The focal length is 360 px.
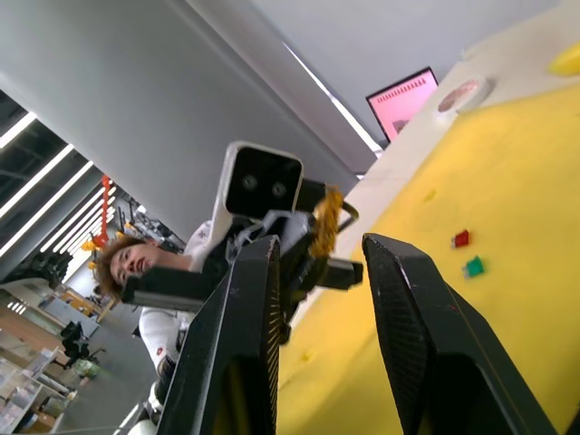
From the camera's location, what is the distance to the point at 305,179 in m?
0.249

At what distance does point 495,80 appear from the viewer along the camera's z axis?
631 mm

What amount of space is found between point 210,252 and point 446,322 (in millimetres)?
173

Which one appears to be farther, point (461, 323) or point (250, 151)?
point (250, 151)

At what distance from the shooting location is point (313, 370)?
39.0 centimetres

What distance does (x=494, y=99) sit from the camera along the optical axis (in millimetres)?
590

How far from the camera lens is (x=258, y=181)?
229mm

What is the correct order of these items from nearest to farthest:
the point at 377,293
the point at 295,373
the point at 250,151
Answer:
1. the point at 377,293
2. the point at 250,151
3. the point at 295,373

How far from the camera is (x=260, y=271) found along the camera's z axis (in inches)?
2.92

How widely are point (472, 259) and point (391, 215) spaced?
0.205 meters

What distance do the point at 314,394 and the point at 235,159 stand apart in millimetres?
261

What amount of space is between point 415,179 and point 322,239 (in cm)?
47.0

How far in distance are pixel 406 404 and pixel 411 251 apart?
0.032 metres

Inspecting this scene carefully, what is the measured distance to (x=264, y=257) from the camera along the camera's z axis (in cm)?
7.9

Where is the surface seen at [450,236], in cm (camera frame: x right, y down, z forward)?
(17.1, 2.2, 38.1)

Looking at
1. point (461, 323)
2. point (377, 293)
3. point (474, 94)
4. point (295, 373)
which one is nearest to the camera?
point (461, 323)

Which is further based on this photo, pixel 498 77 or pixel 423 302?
pixel 498 77

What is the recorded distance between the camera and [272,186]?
9.11 inches

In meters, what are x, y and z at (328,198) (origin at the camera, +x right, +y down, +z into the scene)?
(0.013, -0.006, 0.124)

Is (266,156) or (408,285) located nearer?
(408,285)

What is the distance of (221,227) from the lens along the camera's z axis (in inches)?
8.92

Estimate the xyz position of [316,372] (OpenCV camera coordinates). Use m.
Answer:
(0.028, 0.168, 0.384)
